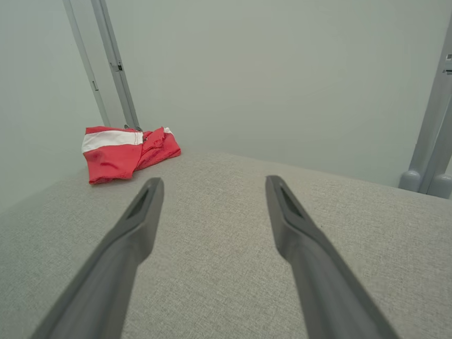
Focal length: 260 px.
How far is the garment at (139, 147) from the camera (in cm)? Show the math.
Actual span ≈ 19.3 cm
Edges: (85, 157), (175, 142)
Apparent span = √((175 - 85)² + (157 - 142)²) = 91 px
Depth = focal length × actual span / apparent span = 260 × 19.3 / 91 = 55.1 cm
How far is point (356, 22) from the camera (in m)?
0.526
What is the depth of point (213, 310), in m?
0.235
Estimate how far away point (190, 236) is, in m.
0.318
